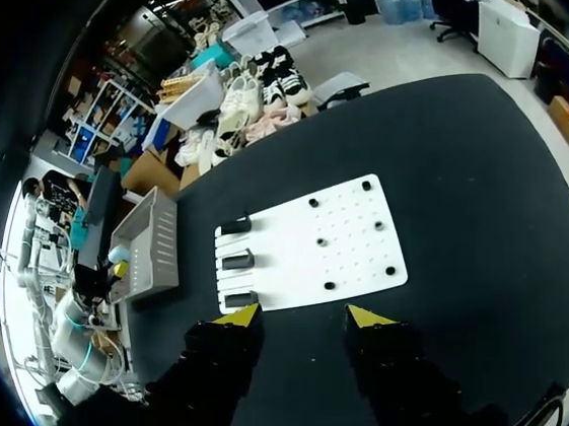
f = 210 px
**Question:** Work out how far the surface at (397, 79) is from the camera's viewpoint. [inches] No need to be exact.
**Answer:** 49 in.

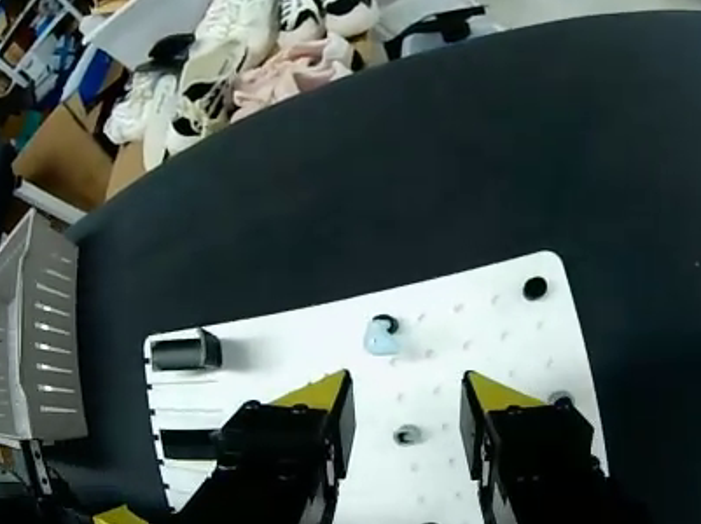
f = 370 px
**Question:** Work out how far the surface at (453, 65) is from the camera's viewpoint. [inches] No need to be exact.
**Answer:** 9 in.

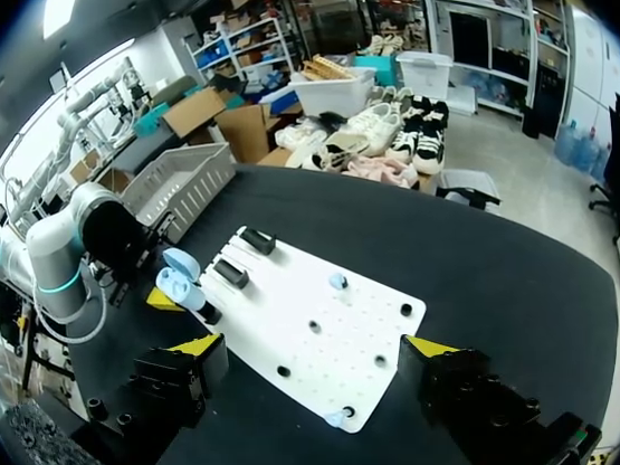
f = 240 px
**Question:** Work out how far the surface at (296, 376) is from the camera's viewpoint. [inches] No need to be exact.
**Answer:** 8 in.

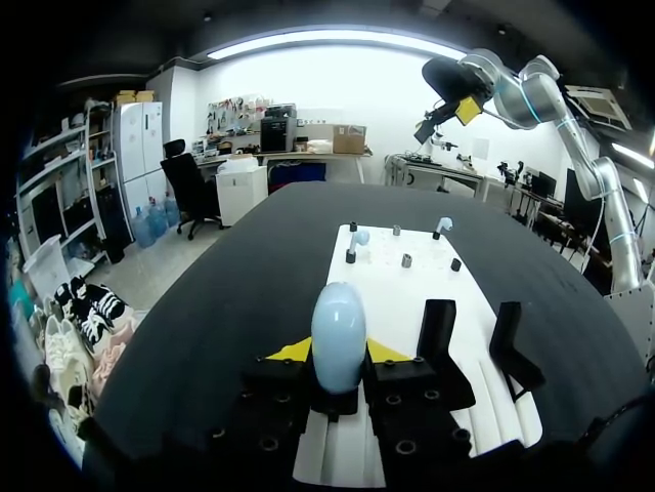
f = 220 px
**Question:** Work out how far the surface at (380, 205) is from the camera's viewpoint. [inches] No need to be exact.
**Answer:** 17 in.

